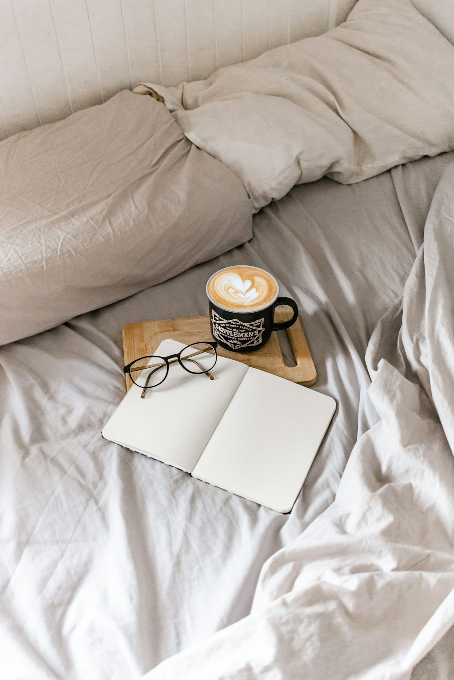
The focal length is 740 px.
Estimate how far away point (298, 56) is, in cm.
121.5
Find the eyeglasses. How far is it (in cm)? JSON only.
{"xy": [162, 364], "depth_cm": 90.1}
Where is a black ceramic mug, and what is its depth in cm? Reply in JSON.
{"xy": [245, 307], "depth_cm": 87.9}
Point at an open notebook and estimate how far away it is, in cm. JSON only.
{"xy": [228, 429], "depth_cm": 85.2}
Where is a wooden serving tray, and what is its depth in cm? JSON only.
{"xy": [201, 330], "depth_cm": 96.0}
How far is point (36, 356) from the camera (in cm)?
92.9
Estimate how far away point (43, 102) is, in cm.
118.9
